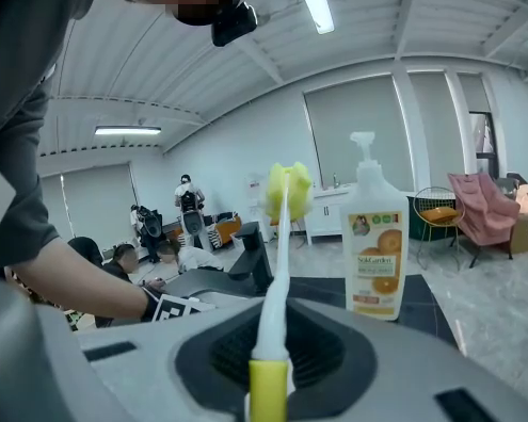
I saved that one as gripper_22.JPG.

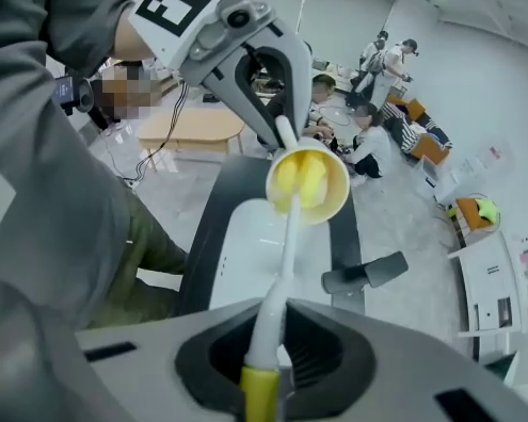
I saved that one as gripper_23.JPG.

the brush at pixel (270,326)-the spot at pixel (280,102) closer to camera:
The brush at pixel (270,326).
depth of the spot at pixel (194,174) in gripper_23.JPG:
1.66 m.
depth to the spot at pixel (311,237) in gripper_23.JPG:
0.46 m.
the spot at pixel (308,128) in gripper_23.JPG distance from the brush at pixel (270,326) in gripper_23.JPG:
1.45 m.
